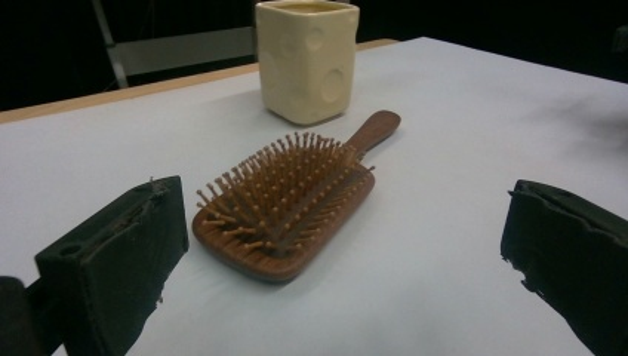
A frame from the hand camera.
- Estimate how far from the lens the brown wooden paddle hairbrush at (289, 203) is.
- Maybe 0.202 m.
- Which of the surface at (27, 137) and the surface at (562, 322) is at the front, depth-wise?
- The nearer one is the surface at (562, 322).
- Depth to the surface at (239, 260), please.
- The depth is 0.178 m.
